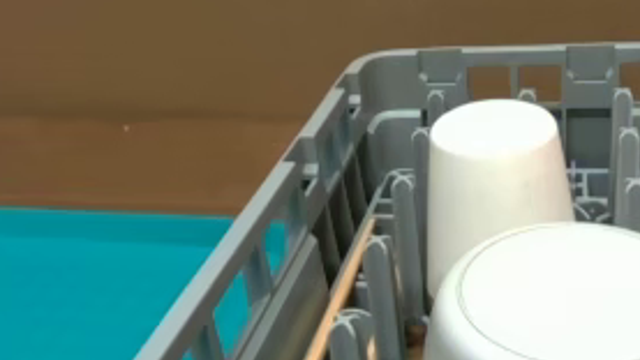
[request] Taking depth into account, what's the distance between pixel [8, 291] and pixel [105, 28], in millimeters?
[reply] 310 mm
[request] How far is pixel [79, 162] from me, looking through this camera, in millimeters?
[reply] 674 mm
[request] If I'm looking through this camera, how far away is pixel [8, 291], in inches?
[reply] 19.3 in
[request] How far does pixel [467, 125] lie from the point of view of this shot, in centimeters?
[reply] 33.5 cm
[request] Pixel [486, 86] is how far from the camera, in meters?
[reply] 0.493 m
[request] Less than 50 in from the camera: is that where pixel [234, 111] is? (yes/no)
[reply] yes
